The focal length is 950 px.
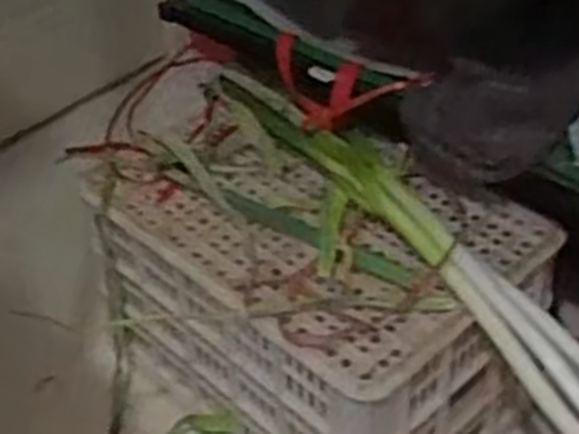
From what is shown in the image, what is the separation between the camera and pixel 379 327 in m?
0.871

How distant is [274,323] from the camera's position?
88.5cm

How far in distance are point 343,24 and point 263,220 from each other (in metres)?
0.214

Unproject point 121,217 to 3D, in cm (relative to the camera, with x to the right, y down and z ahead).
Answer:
(-17.5, 0.0, 99.3)

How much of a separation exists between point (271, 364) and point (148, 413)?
26.9cm

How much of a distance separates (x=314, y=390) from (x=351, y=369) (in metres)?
0.062

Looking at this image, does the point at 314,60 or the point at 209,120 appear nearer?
the point at 314,60

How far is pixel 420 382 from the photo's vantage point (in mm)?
874

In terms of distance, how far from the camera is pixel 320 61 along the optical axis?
0.929m

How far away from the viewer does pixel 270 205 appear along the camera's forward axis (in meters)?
0.972

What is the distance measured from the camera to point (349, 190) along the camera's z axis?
0.937 meters

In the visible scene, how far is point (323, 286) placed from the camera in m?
0.907

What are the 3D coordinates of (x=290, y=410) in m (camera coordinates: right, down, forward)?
(0.000, 0.191, 0.950)

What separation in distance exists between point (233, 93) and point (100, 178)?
0.171 metres

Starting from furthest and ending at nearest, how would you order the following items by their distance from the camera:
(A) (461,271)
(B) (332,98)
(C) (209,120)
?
(C) (209,120) > (B) (332,98) > (A) (461,271)

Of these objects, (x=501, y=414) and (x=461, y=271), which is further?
(x=501, y=414)

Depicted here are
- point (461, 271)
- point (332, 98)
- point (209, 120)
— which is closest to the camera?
point (461, 271)

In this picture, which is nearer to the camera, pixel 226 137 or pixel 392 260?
pixel 392 260

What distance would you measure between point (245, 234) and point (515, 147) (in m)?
0.280

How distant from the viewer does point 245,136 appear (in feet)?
3.317

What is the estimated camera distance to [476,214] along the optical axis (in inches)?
36.37

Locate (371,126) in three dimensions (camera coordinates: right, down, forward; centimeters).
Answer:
(8.0, -8.8, 93.2)

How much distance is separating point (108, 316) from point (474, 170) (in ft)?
1.611
